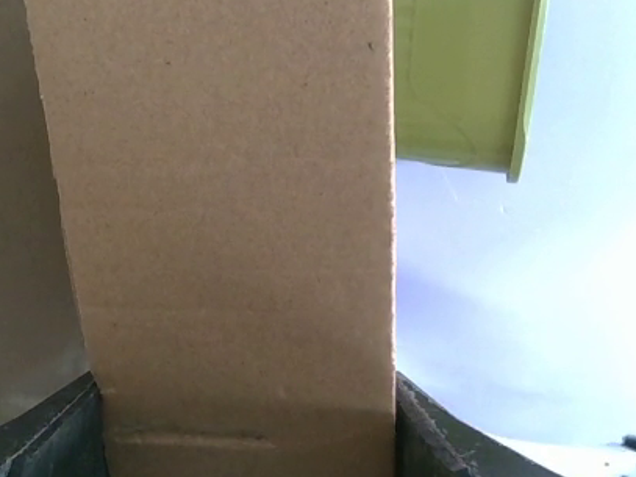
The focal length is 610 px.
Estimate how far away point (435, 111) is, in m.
0.554
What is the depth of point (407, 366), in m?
0.924
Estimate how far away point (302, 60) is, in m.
0.097
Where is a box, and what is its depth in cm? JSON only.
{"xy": [211, 32], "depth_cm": 9.8}
